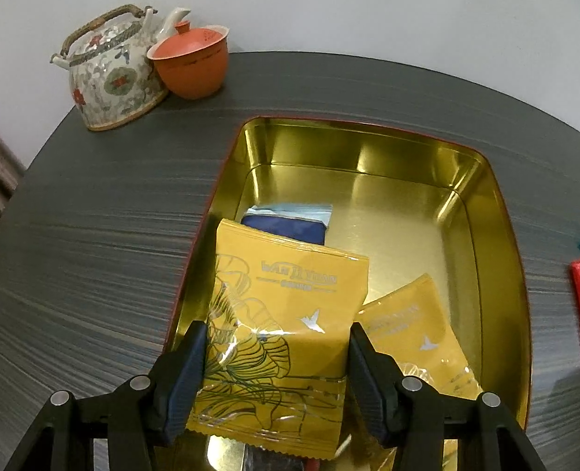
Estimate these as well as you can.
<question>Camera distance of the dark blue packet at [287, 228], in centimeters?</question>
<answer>17.2</answer>
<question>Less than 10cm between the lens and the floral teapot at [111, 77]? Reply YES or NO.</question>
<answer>NO.</answer>
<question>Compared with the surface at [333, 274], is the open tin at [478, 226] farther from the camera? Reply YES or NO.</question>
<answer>YES.</answer>
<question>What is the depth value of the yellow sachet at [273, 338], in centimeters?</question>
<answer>10.2</answer>
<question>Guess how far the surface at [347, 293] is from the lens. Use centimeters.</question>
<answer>11.4</answer>
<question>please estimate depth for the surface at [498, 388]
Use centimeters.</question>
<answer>11.5</answer>
